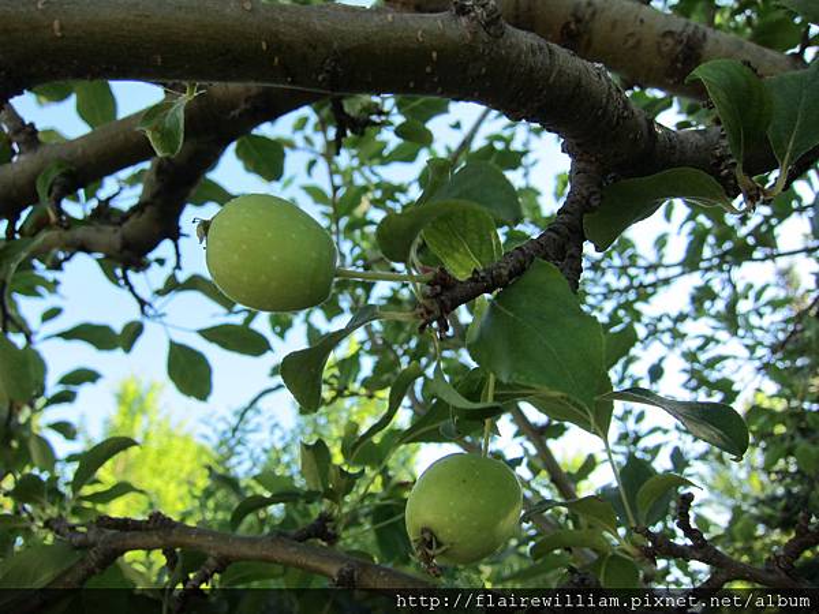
How far away does the green leaf at 542,337 sit from the point where this was shot? [cm] No need to be exact. Number only.
=> 35
Tell me the distance between the camera and the spot at 246,15. [cm] No need to be exact. Number only.
=> 37
The unripe apple at 269,254 — depth? [cm] No need to be exact. Number only.
=> 36
Kindly provide the distance between the unripe apple at 269,254 and the green leaf at 542,337. [cm] No need to be exact. Number only.
=> 9
How far is the spot at 588,209 away from the spot at 305,75? [cm] No need to be exact. Number only.
=> 11
distance from camera to the spot at 240,283? [cm] No need to be exact. Number only.
=> 36
I want to know how far the spot at 240,283 is from the spot at 246,15. [cm] No need to be exact. Number only.
=> 8
